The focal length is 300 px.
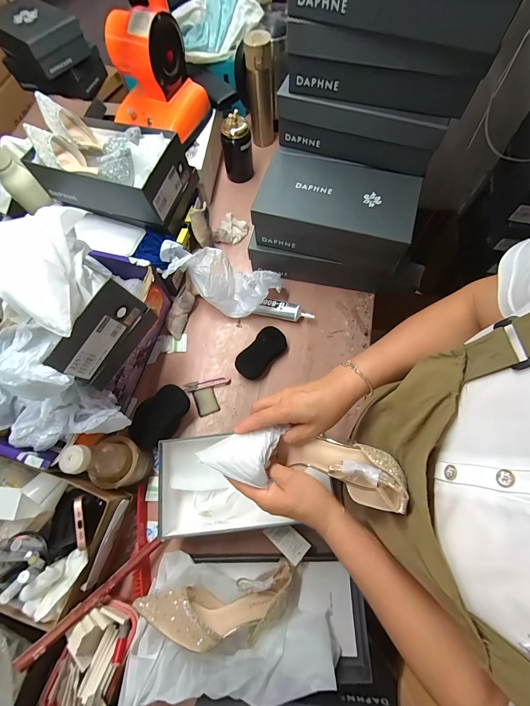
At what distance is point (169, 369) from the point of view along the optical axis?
2.211 feet

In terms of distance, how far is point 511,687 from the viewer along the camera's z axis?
0.605ft

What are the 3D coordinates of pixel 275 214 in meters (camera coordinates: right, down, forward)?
(0.019, -0.261, 0.571)

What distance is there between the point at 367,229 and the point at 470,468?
44.1cm

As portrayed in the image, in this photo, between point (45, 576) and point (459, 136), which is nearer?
point (45, 576)

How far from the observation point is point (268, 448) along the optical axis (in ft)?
1.224

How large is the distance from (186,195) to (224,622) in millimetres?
827

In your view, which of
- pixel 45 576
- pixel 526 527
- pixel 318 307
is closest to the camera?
pixel 526 527

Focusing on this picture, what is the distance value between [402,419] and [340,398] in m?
0.070

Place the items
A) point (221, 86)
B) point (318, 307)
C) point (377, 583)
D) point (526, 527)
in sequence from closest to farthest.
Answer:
1. point (526, 527)
2. point (377, 583)
3. point (318, 307)
4. point (221, 86)

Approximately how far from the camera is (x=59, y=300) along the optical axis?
387 millimetres

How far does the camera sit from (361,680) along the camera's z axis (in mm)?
464

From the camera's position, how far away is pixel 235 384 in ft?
2.177

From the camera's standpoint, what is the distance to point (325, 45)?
461 millimetres

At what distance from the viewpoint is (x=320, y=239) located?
1.973ft

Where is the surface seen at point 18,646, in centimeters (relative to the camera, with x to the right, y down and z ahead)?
(-36.2, 43.0, 44.1)

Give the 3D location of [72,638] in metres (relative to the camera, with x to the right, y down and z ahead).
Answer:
(-0.286, 0.424, 0.449)

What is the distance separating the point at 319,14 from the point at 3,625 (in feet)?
3.262

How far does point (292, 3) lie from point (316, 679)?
97.2 cm

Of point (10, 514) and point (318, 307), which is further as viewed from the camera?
point (318, 307)

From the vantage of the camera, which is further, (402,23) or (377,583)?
(402,23)

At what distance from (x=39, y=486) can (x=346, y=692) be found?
594 millimetres

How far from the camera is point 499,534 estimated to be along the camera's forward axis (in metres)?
0.203
